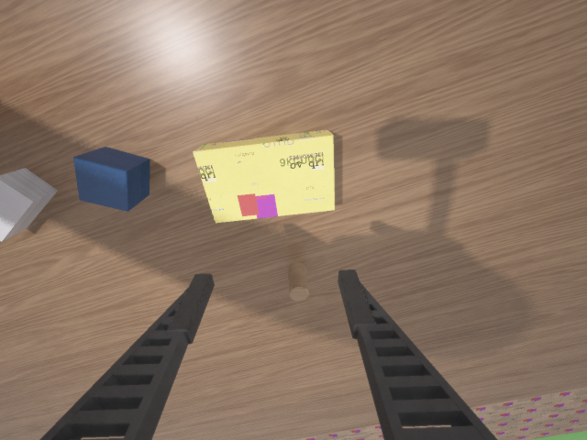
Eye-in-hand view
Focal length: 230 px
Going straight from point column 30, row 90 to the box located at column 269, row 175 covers 0.20 meters.
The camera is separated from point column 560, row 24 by 0.17 meters.
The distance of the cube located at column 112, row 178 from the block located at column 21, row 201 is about 0.10 meters.
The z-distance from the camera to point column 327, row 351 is 0.38 meters.
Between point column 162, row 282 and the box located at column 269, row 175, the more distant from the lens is point column 162, row 282.
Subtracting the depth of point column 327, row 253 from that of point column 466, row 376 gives 0.15 meters.
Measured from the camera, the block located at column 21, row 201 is 0.20 meters away.
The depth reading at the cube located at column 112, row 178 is 0.18 meters.
